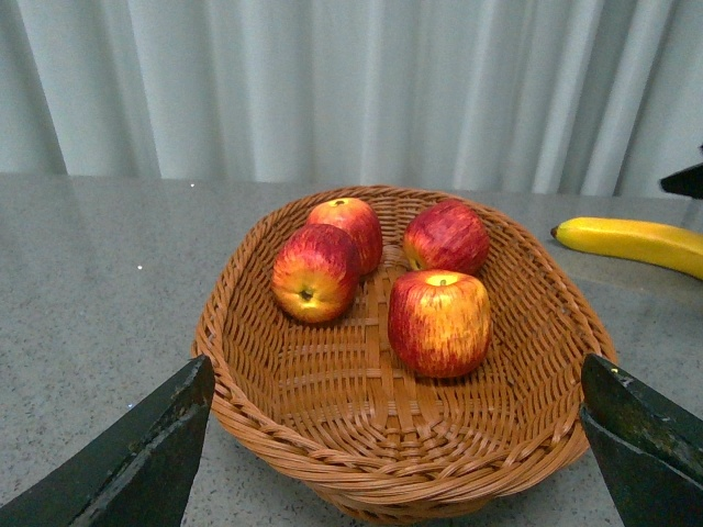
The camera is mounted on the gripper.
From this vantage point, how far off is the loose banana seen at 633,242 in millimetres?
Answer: 458 millimeters
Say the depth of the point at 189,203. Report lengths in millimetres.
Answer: 588 millimeters
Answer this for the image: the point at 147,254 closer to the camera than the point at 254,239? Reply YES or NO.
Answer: NO
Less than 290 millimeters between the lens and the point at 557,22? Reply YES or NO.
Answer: NO
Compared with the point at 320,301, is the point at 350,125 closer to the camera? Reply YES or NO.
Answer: NO
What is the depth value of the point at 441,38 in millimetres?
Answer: 590 millimeters
